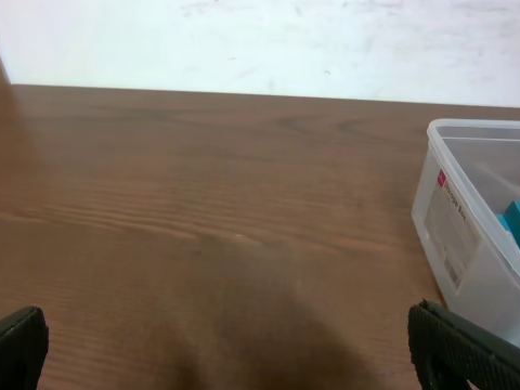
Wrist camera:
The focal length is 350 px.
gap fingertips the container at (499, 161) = 34.3 cm
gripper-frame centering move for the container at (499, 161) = right: 24.4 cm and down: 4.3 cm
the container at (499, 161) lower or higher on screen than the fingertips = higher
